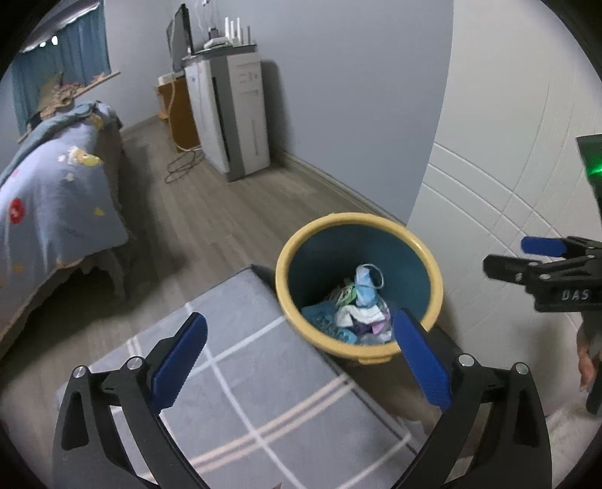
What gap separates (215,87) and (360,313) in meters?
0.89

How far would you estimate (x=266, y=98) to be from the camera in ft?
2.93

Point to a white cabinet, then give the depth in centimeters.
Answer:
(233, 112), 78.4 centimeters

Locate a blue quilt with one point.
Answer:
(56, 187)

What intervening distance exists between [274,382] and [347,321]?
0.22 metres

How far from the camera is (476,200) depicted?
0.31 m

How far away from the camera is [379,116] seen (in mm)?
540

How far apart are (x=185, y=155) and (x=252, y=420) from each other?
1.47 metres

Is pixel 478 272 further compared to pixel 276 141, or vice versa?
pixel 276 141

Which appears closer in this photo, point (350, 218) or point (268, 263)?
point (350, 218)

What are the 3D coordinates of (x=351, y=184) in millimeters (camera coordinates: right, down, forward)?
(176, -227, 783)

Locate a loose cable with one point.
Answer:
(180, 165)

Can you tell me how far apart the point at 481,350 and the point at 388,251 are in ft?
1.21

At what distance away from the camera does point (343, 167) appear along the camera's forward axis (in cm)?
77.3

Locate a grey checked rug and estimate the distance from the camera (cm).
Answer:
(233, 369), 27.2 cm

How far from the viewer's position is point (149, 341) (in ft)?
0.95

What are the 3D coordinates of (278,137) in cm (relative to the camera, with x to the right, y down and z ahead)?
(-10.8, -52.0, 99.5)

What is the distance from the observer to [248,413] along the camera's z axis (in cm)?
23.2

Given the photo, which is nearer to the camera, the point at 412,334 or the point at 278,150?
the point at 412,334

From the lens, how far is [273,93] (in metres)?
0.84

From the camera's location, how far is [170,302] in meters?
0.59
